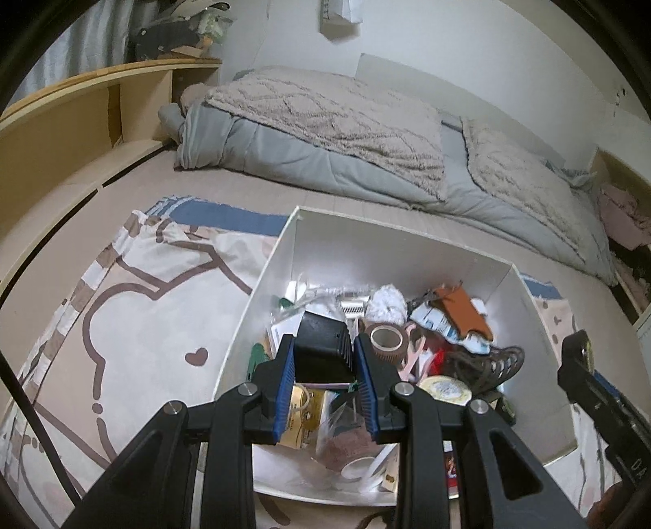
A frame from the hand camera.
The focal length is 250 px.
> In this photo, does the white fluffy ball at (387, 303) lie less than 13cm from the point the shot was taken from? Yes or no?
no
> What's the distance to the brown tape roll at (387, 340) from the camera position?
21.1cm
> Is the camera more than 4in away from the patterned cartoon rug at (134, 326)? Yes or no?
yes
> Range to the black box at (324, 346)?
10.4cm
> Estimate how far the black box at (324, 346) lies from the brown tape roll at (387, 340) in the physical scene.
12.4cm
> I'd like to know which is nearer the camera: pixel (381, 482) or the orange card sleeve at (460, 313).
pixel (381, 482)
